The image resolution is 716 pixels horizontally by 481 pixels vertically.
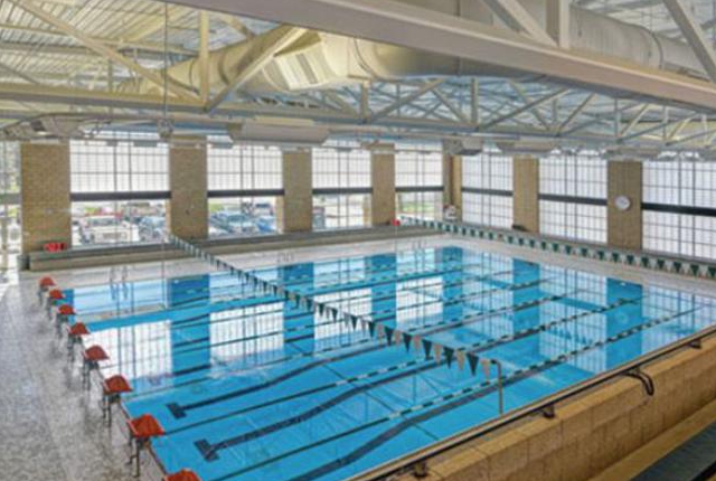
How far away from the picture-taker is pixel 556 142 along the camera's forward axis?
1457cm

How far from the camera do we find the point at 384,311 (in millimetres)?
15127

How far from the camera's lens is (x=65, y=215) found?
20.2 metres

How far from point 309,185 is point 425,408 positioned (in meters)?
17.2

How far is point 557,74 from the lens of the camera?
10.2ft

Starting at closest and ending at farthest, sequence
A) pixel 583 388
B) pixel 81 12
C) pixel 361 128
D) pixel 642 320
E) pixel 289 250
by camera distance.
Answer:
pixel 583 388 < pixel 81 12 < pixel 361 128 < pixel 642 320 < pixel 289 250

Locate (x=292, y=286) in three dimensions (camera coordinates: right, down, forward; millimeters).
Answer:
(-1956, 1366, 17417)

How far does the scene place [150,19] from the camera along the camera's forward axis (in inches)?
306

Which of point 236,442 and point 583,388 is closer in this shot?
point 583,388

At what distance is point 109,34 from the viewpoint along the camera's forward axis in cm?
857

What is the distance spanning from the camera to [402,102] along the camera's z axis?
9.96 m

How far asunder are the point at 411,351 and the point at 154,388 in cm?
499

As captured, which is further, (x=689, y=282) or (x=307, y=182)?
(x=307, y=182)

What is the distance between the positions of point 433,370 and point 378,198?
1768 cm

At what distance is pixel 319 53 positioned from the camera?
6025 mm

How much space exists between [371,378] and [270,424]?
243 centimetres

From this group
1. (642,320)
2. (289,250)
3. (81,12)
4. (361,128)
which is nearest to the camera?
(81,12)

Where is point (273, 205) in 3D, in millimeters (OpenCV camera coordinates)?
(-3762, -1589, 25817)

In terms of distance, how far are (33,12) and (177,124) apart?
391 cm

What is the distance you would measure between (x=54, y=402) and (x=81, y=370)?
4.30ft

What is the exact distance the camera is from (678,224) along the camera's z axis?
22.2 metres

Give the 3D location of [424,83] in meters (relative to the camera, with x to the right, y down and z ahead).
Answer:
(1.33, -3.15, 11.53)
